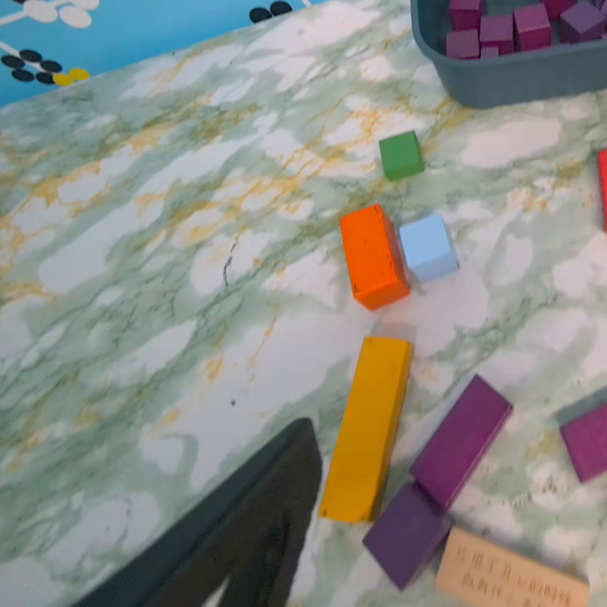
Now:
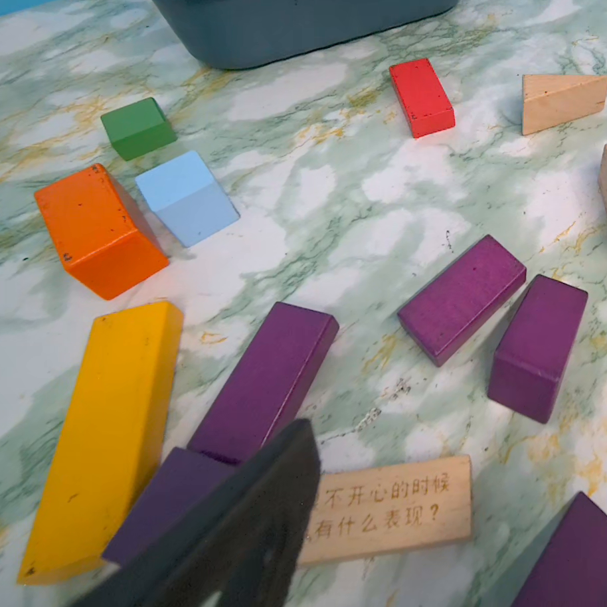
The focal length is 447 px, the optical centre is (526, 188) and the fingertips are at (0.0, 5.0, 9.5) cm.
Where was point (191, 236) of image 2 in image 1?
[425, 277]
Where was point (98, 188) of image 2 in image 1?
[377, 230]
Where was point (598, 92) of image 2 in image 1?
out of view
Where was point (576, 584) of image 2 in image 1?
out of view
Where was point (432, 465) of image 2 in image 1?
[562, 579]
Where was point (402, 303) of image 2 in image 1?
[564, 407]
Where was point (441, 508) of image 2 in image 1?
out of view
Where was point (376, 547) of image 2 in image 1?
out of view
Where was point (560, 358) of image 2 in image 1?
out of view
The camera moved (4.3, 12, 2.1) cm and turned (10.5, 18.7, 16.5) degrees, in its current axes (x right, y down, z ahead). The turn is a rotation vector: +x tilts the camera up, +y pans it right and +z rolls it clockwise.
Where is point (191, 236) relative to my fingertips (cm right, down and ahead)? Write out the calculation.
In image 1: (425, 277)
Lens distortion: small
With the camera's turn undone = (425, 277) rotated by (-10.5, -18.7, -16.5) degrees = (293, 440)
Parallax in y = 440 - 236 = 204 px
Pixels from centre = 440 - 188 = 252 px
Depth = (focal length * move down - pixels from centre * move ahead) / parallax = (447 * 12 - 252 * 2.1) / 204 = (5364 - 529.2) / 204 = 4834.8 / 204 = 23.7 cm
Right of the camera ≈ -17.9 cm
Down from the camera ≈ 2.4 cm
From the fingertips = (right, down, depth) - fingertips = (-17.9, 2.4, 23.7) - (0.0, 5.0, 9.5) = (-17.9, -2.6, 14.2) cm
Between the fingers? no
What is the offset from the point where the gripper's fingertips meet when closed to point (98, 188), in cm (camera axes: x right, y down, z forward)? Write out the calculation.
In image 1: (377, 230)
Lens distortion: small
With the camera's turn undone = (377, 230) rotated by (-10.5, -18.7, -16.5) degrees = (214, 407)
Parallax in y = 407 - 188 = 219 px
Pixels from centre = 407 - 188 = 219 px
Depth = (focal length * move down - pixels from centre * move ahead) / parallax = (447 * 12 - 219 * 2.1) / 219 = (5364 - 459.9) / 219 = 4904.1 / 219 = 22.4 cm
Right of the camera ≈ -21.6 cm
Down from the camera ≈ 0.0 cm
From the fingertips = (right, down, depth) - fingertips = (-21.6, 0.0, 22.4) - (0.0, 5.0, 9.5) = (-21.6, -5.0, 12.9) cm
Between the fingers? no
